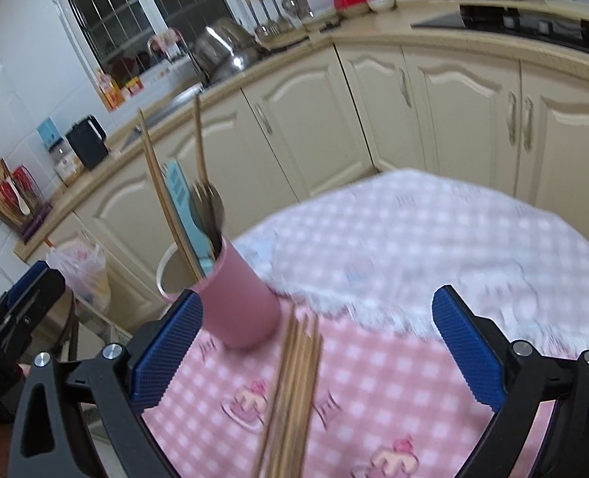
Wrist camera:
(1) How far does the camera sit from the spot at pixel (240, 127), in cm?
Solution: around 104.7 centimetres
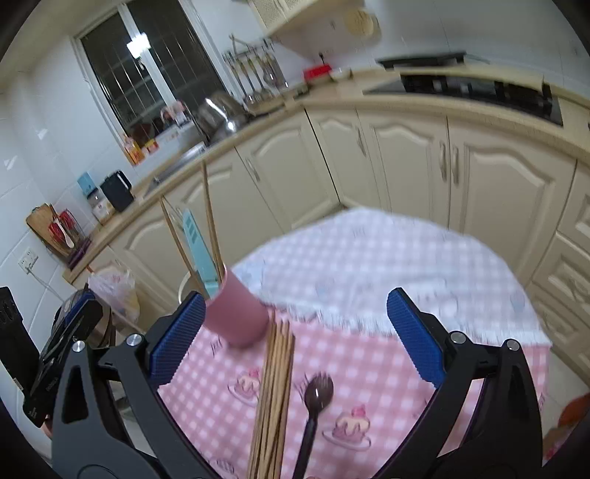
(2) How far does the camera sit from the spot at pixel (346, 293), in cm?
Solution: around 29.4 centimetres
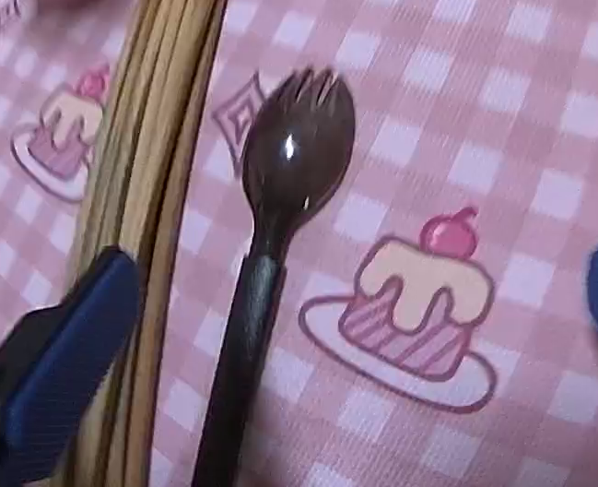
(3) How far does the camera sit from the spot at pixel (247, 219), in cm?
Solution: around 16.9 centimetres
